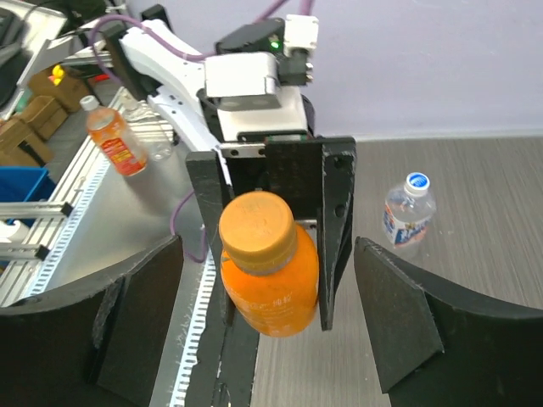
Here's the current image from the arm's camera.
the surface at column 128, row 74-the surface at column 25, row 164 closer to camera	surface at column 128, row 74
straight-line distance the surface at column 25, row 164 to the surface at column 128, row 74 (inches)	84.0
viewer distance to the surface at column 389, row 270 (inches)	4.1
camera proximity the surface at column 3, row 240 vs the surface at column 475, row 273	surface at column 475, row 273
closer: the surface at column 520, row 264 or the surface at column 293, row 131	surface at column 293, row 131
